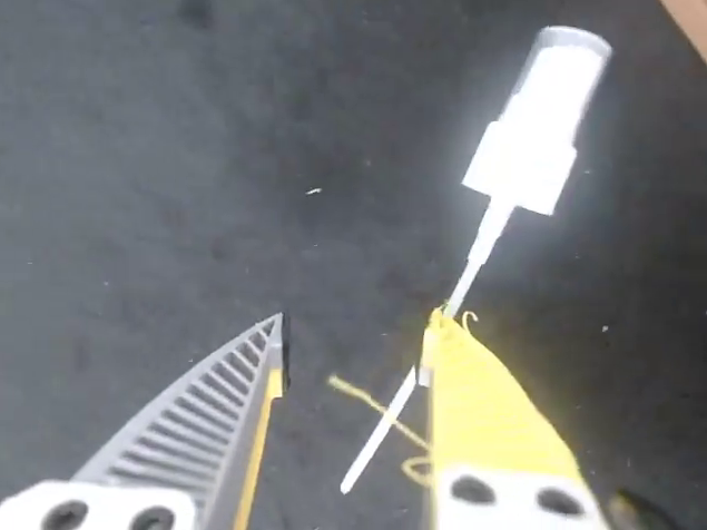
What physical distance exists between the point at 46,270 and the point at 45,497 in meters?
0.111

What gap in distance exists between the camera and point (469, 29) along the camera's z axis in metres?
0.132

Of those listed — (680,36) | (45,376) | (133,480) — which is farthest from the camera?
(45,376)

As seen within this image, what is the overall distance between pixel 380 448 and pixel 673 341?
9.0 cm

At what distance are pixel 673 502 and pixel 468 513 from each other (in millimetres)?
123

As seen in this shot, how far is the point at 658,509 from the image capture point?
0.518 feet

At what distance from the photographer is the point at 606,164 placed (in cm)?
13.5

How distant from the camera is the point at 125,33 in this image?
0.141 m

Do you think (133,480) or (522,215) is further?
(522,215)

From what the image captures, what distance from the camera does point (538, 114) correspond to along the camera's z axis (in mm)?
111

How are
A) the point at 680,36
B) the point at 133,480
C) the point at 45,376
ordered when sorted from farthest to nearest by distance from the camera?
the point at 45,376
the point at 680,36
the point at 133,480

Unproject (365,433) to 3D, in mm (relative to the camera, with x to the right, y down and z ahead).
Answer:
(4, 53, 161)

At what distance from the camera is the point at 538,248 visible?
0.467 ft

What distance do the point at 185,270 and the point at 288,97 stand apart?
6.1 cm

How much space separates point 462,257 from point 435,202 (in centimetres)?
1.8

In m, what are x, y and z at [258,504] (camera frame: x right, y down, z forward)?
(-0.032, 0.081, 0.172)

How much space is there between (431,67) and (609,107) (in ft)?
0.153

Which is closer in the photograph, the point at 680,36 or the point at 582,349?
the point at 680,36

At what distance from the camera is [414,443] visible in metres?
0.160

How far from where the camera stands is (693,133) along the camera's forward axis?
0.432 feet

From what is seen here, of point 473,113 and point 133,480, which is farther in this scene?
point 473,113

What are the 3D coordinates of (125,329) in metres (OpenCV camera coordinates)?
(-0.073, 0.021, 0.162)

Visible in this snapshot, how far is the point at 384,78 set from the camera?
5.38 inches
